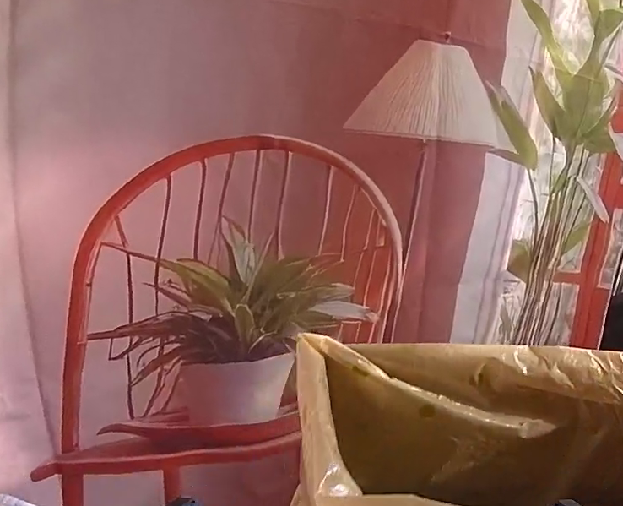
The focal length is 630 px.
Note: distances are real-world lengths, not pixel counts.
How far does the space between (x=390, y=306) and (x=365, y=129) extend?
0.765 feet

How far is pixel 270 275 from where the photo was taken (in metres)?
0.70

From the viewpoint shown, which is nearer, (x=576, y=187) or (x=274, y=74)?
(x=274, y=74)

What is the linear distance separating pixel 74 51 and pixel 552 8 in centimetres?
61.2

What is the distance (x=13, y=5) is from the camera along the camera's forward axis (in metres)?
0.48

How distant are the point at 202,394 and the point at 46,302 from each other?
0.21 m

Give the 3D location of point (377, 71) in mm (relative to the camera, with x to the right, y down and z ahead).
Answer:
(70, -204, 685)

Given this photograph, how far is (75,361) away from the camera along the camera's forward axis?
2.018 feet

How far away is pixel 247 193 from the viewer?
2.155ft

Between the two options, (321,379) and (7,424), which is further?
(7,424)

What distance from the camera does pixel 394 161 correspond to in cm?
73.5

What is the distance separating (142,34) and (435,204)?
16.38 inches

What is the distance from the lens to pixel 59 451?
0.63 metres

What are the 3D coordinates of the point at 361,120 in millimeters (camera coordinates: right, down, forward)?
(54, -149, 694)

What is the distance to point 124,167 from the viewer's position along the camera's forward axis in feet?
1.91

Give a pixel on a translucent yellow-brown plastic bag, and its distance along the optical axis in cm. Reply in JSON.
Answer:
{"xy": [561, 465], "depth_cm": 42.3}

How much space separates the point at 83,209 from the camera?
57.5 cm

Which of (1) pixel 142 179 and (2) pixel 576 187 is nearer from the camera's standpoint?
(1) pixel 142 179
